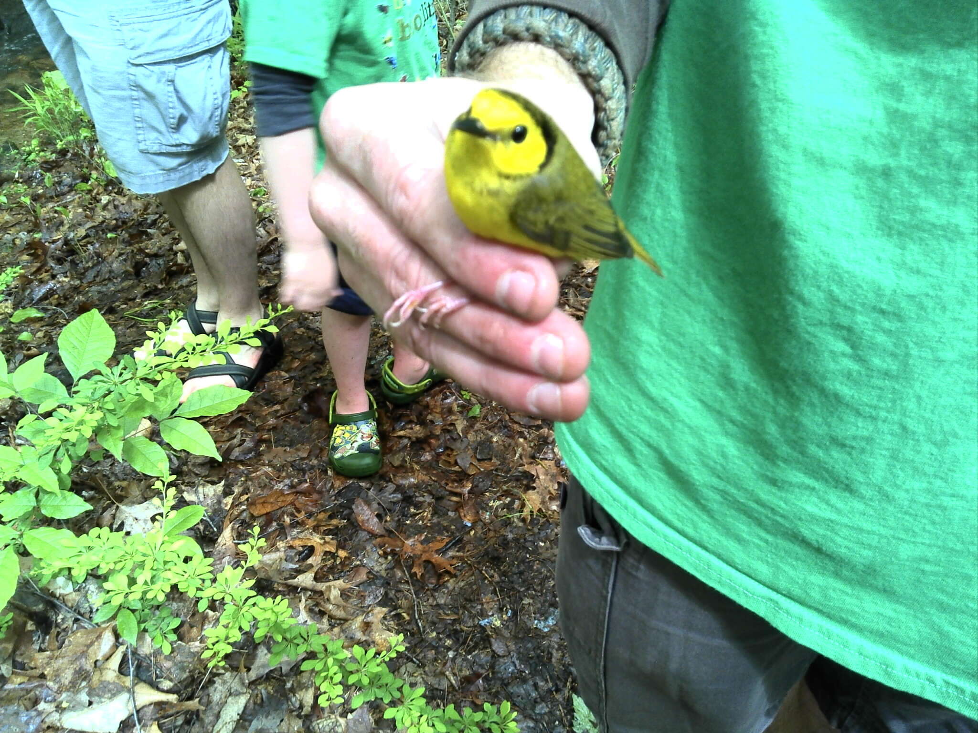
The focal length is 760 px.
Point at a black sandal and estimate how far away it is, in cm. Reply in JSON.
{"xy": [242, 371], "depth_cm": 149.7}
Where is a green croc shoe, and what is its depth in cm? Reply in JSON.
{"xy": [354, 441], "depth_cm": 136.9}
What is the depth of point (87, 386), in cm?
96.2
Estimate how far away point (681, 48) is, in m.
0.631
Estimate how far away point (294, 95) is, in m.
0.916
